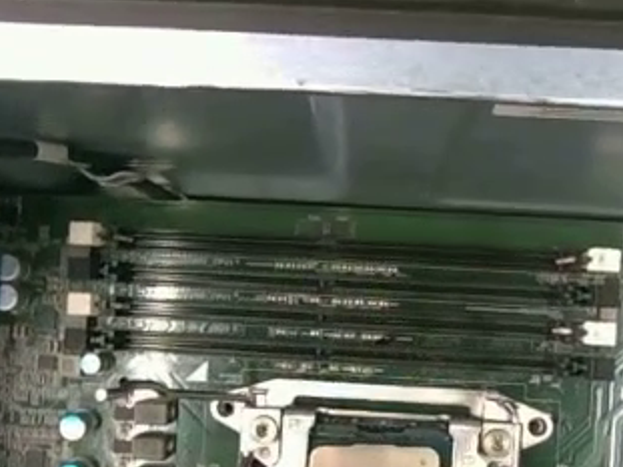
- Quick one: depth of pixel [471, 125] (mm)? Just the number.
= 149
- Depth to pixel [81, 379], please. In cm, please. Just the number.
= 24.2
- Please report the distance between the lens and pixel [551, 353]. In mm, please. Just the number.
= 231
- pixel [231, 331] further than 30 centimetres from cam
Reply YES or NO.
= NO
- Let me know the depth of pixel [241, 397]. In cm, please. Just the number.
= 23.6
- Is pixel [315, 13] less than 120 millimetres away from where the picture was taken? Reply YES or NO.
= YES
